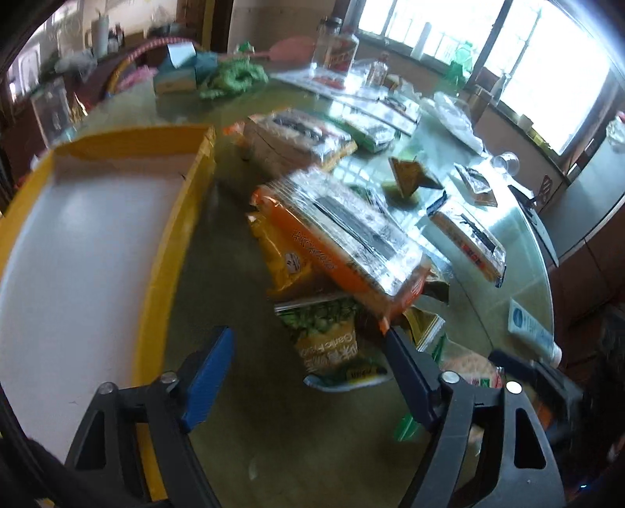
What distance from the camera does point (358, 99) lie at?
0.404 meters

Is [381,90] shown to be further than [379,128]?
Yes

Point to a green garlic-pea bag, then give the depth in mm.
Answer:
(332, 344), 124 mm

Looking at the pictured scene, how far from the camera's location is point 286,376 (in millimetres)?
160

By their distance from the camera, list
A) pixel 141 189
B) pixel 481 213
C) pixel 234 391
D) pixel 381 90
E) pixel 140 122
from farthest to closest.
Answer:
pixel 381 90 > pixel 481 213 > pixel 140 122 > pixel 141 189 > pixel 234 391

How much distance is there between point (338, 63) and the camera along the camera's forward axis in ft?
1.833

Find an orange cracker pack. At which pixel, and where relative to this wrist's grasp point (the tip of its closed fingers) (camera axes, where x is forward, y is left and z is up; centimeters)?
[344, 235], offset (0.5, -2.0, 5.1)

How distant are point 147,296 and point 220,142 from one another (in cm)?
21.9

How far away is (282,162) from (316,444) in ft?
0.754

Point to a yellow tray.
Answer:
(184, 219)

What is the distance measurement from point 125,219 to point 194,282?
0.268 feet

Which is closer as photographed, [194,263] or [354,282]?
[354,282]

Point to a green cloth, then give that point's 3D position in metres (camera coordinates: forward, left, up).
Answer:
(234,78), at (0.301, 0.125, 0.311)

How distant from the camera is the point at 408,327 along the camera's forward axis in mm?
136

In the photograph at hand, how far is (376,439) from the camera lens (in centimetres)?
14.5

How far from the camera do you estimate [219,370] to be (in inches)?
3.54

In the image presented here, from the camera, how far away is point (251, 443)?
0.424 feet

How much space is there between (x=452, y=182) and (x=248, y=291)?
0.350m

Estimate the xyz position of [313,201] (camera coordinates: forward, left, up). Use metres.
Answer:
(0.146, -0.003, 0.039)

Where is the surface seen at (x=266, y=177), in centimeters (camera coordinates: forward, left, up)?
(23.6, 4.4, 9.0)

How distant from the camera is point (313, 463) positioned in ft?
0.423
